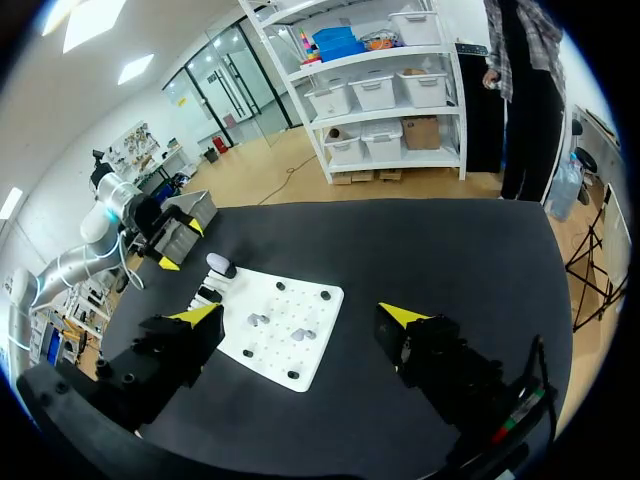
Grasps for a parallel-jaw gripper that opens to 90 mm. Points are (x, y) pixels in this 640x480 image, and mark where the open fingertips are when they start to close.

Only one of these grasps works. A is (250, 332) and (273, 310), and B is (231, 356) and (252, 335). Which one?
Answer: A

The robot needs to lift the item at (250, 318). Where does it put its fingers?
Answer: [[250, 337], [272, 306]]

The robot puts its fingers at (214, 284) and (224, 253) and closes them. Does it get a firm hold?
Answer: Yes

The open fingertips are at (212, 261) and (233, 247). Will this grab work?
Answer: No

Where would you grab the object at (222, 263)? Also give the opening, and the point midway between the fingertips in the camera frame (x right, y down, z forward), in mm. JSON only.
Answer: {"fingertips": [[217, 278], [229, 258]], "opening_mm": 47, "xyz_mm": [-158, 66, 377]}

